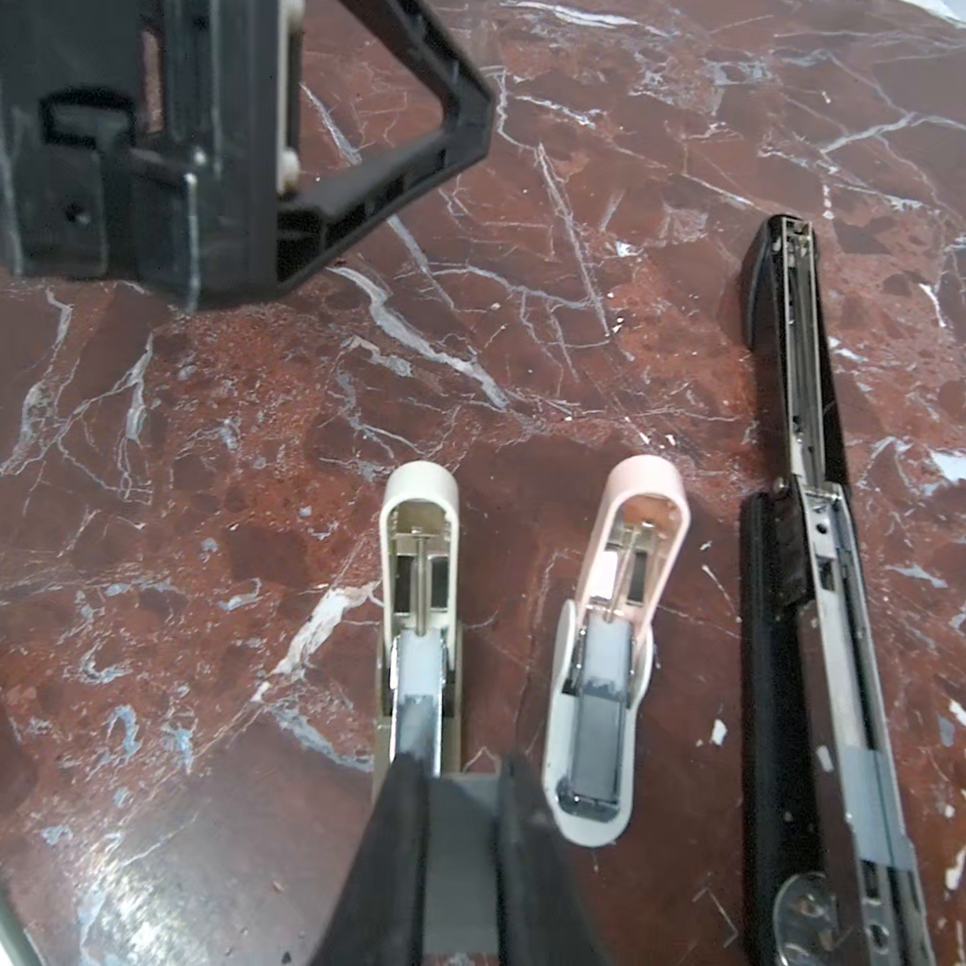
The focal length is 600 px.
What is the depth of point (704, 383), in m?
0.274
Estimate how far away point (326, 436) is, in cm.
25.7
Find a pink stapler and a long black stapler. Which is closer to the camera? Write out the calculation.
Pink stapler: pixel (624, 604), depth ~ 19.5 cm
Long black stapler: pixel (812, 494), depth ~ 21.7 cm
Depths: 19.5 < 21.7
Closer: pink stapler
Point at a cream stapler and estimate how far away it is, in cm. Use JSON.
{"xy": [420, 548], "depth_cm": 18.0}
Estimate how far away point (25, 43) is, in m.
0.083
